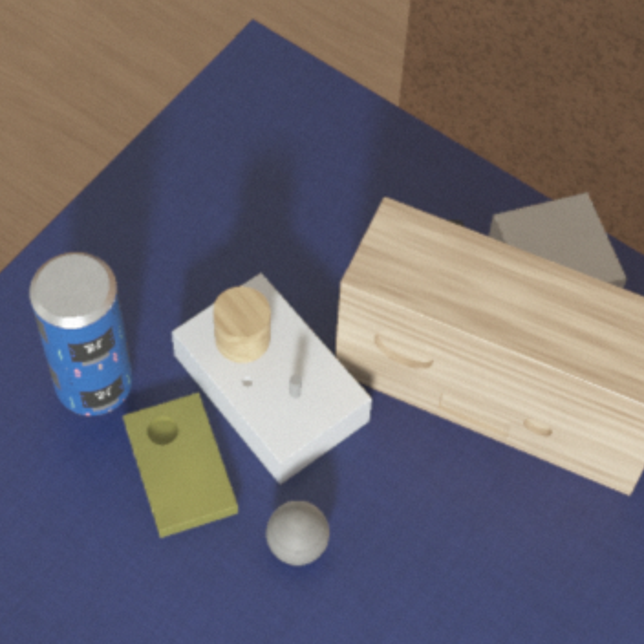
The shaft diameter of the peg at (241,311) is 3.8 cm.
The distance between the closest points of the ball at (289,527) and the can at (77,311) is 13.4 cm.
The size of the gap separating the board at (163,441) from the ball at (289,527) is 2.5 cm.
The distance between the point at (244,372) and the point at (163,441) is 7.1 cm.
